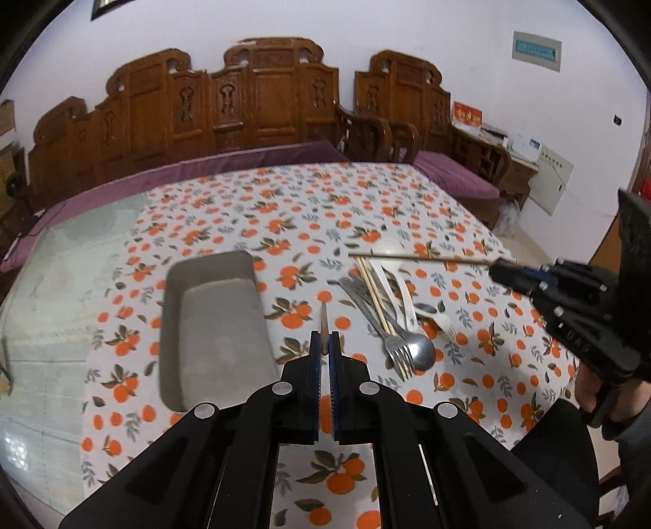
### I wonder if point (188, 178) is further away from the camera than point (364, 305). Format: JSON
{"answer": true}

### I want to know how far point (211, 129) is from the camera. (Unit: centimetres) Format: JSON
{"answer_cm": 102.2}

### Does point (358, 171) fall at a range of less than 49 cm from the camera? Format: JSON
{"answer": false}

